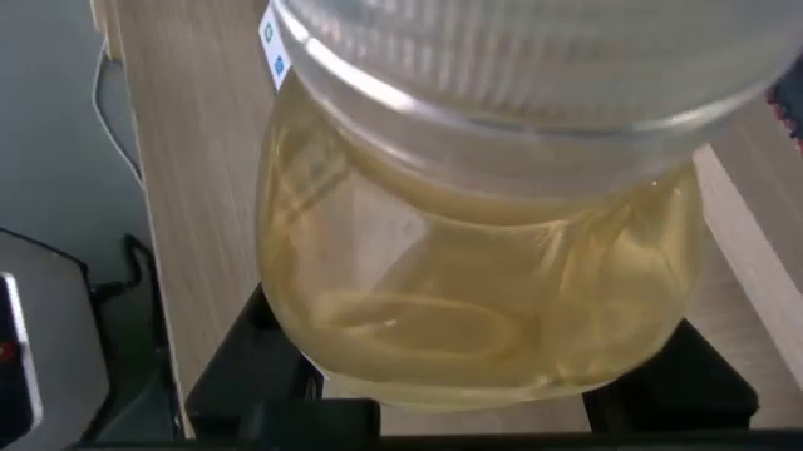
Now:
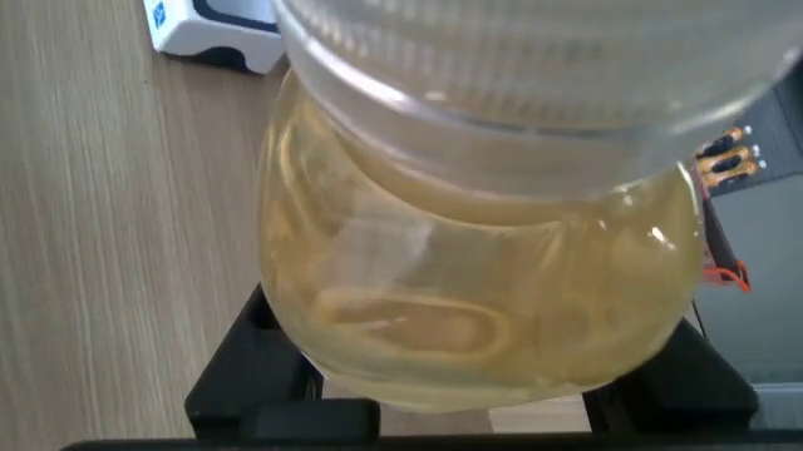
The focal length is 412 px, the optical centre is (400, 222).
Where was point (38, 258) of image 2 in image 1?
[213, 265]
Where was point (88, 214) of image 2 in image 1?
[242, 230]
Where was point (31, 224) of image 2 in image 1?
[207, 240]
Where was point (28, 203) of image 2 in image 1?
[203, 225]
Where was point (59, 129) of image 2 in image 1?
[217, 169]
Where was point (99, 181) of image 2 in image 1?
[247, 204]
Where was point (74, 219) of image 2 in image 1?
[233, 234]
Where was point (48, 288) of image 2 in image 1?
[221, 287]
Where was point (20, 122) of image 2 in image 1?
[193, 167]
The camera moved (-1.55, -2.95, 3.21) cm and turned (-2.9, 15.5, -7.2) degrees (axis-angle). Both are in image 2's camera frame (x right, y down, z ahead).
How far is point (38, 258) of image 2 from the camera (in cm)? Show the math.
Same point in image 1: (213, 265)
Lens distortion: small
Corrected for the turn = (213, 265) rotated by (2.9, -15.5, 7.2) degrees = (53, 214)
Parallax in y = 214 - 258 = -44 px
Pixels from centre = 214 - 222 = -8 px
Depth = (focal length * move down - pixels from centre * move ahead) / parallax = (412 * (-2.95) - (-8) * 3.21) / (-44) = (-1215.4 - (-25.68)) / (-44) = -1189.72 / (-44) = 27.0 cm
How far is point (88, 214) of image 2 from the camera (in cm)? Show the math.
Same point in image 1: (242, 230)
Lens distortion: small
Corrected for the turn = (242, 230) rotated by (2.9, -15.5, 7.2) degrees = (97, 178)
Parallax in y = 178 - 214 = -36 px
Pixels from centre = 178 - 222 = -44 px
Depth = (focal length * move down - pixels from centre * move ahead) / parallax = (412 * (-2.95) - (-44) * 3.21) / (-36) = (-1215.4 - (-141.24)) / (-36) = -1074.16 / (-36) = 29.8 cm
